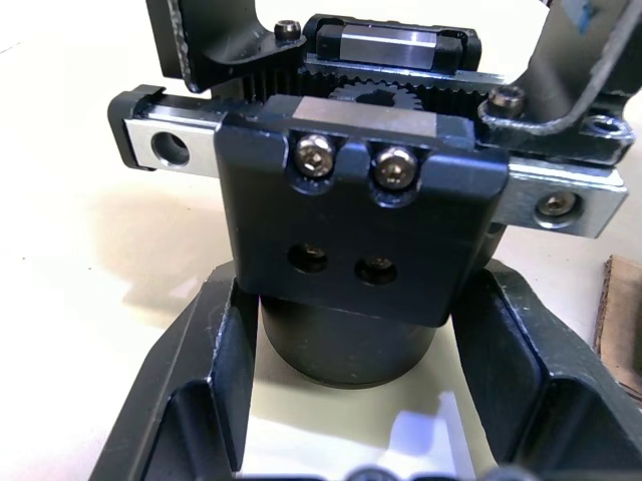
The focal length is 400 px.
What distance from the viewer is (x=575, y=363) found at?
5.8cm

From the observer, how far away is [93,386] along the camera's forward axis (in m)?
0.093

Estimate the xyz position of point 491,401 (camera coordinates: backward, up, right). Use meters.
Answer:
(-0.069, -0.029, 0.030)

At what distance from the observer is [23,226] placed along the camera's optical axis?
0.130m

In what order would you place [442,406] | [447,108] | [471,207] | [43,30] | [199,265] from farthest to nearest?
[43,30] → [199,265] → [442,406] → [447,108] → [471,207]

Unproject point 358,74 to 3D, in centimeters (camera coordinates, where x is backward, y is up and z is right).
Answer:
(-7.7, 3.1, 0.8)

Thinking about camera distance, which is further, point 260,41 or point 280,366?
point 280,366

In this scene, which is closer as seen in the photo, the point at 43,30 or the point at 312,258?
the point at 312,258

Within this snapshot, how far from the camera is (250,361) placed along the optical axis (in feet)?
0.254

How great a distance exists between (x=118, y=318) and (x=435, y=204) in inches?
3.61

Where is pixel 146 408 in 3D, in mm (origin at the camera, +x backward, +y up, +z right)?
(-55, -24, -24)

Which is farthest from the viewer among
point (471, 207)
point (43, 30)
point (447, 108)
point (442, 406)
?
point (43, 30)

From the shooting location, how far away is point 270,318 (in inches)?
3.34

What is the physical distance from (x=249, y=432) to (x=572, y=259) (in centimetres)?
11.2

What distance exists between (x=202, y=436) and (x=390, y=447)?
45 millimetres

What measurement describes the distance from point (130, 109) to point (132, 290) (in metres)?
0.065

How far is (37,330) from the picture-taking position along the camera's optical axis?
0.103 m

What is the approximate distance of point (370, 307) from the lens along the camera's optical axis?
62 millimetres

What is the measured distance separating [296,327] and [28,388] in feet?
0.220

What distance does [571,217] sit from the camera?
61mm

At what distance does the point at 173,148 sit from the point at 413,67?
0.159 feet

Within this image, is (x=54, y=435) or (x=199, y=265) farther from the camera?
(x=199, y=265)

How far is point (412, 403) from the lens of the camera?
0.305 feet
